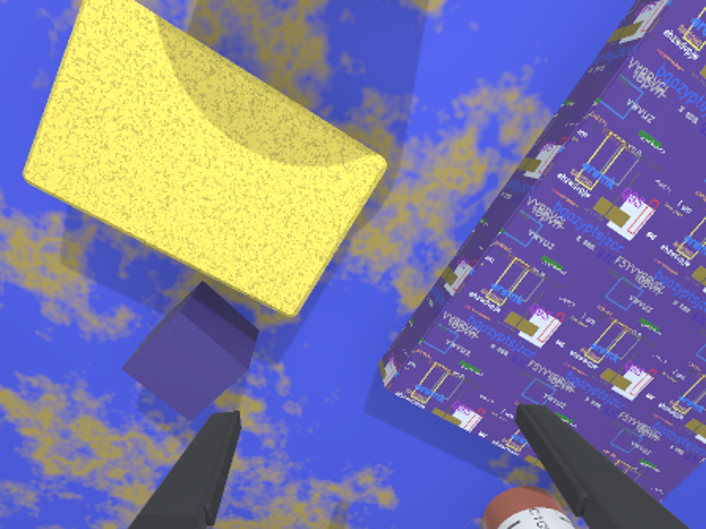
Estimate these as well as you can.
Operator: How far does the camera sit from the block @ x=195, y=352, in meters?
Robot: About 0.163 meters.
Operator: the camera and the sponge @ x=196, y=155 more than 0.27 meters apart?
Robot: no
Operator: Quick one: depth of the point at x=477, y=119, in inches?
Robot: Roughly 7.1 inches.
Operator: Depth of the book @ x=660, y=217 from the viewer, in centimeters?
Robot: Estimated at 17.7 centimeters.
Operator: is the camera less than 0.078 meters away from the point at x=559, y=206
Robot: no
